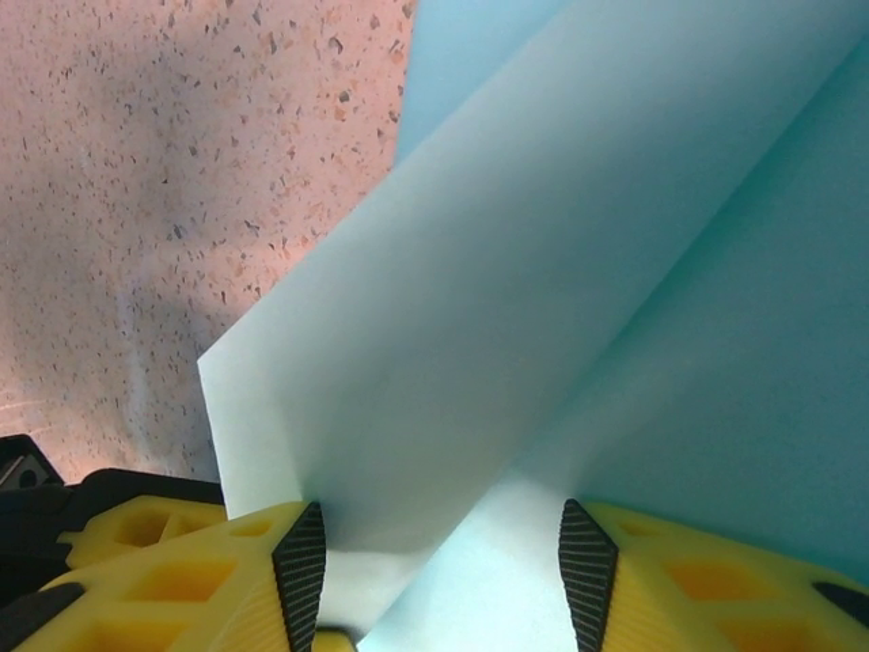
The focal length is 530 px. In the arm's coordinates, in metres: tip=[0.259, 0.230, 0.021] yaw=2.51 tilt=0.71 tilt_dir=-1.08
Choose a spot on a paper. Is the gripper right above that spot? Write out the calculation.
Paper: at (545, 272)
Spot straight below the gripper: (444, 529)
Gap right in the picture ≈ 0.020 m
Gap up in the picture ≈ 0.046 m
Picture right, in the arm's axes = (cos(yaw), sin(yaw)) = (cos(2.51), sin(2.51)) = (-0.807, 0.590)
Picture up, in the arm's axes = (-sin(yaw), cos(yaw)) = (-0.590, -0.807)
Move = gap right × picture right + gap up × picture up = 0.020 × (-0.807, 0.590) + 0.046 × (-0.590, -0.807) = (-0.043, -0.025) m
New position = tip + move = (0.259, 0.230) + (-0.043, -0.025) = (0.216, 0.205) m
Distance to move = √((-0.043)² + (-0.025)²) = 0.050 m
Lined up (within 0.02 m)? 0.050 ≥ 0.02, so no
